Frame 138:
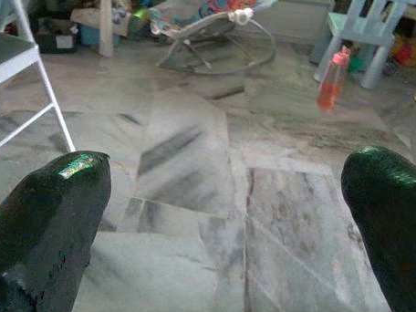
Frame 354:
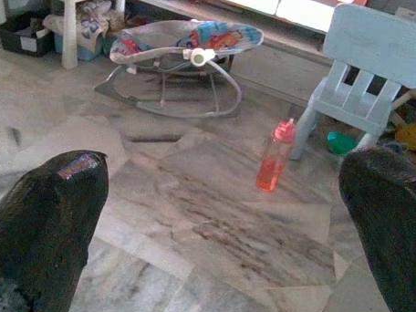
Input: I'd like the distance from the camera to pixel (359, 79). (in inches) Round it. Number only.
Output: 50
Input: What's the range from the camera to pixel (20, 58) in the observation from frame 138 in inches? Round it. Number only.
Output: 37
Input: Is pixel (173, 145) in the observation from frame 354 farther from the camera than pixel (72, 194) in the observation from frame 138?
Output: yes
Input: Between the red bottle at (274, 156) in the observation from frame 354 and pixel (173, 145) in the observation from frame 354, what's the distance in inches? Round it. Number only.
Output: 15
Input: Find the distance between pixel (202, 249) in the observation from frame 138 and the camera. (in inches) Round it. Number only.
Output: 40
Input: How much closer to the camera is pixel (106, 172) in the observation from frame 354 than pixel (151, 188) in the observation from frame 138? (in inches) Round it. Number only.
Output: 42
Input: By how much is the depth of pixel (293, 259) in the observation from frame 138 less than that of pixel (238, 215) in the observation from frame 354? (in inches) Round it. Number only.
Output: 6
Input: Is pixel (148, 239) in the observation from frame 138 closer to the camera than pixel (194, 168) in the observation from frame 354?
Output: yes
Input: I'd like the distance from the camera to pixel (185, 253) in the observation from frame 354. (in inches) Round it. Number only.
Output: 41
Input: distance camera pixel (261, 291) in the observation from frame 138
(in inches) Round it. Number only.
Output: 37
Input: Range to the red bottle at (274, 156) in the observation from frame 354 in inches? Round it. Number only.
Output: 49
